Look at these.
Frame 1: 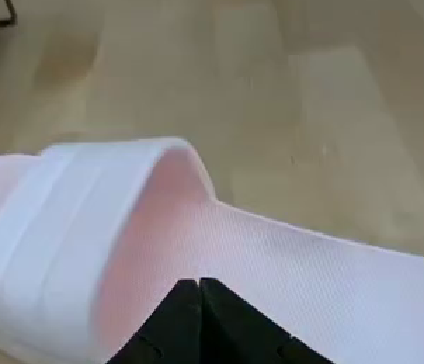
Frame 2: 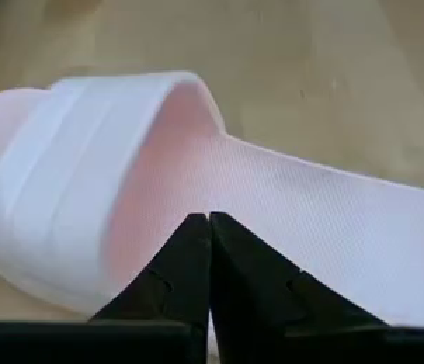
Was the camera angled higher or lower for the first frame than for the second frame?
higher
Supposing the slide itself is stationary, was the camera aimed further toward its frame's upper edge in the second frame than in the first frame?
no
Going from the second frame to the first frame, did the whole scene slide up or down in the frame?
down
